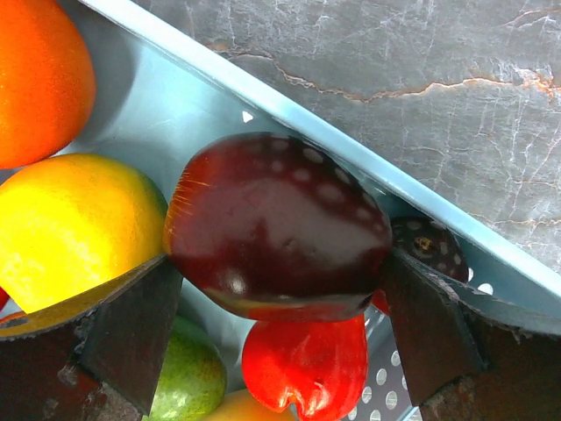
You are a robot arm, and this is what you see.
Depth reading at the spot at (x=455, y=14)? Reply in plain English.
Answer:
The camera sees the spot at (x=455, y=14) at a depth of 15.8 cm.
Let me know the depth of the spot at (x=96, y=314). Reply in plain English.
Answer:
The estimated depth of the spot at (x=96, y=314) from the camera is 8.1 cm.
Tell me the distance from the viewpoint to the spot at (x=194, y=150). Reply in plain English.
Answer:
The spot at (x=194, y=150) has a depth from the camera of 17.3 cm.
What is the distance between the camera and the spot at (x=17, y=189)? Reply in plain English.
Answer:
As far as I can tell, the spot at (x=17, y=189) is 12.2 cm from the camera.
Between the spot at (x=17, y=189) and the spot at (x=194, y=150), how far is it? Reply in plain English.
Answer:
Going straight from the spot at (x=194, y=150) to the spot at (x=17, y=189) covers 7.5 cm.
How far back from the lens is the spot at (x=19, y=103)? Reply in plain English.
Answer:
From the viewpoint of this photo, the spot at (x=19, y=103) is 11.6 cm away.
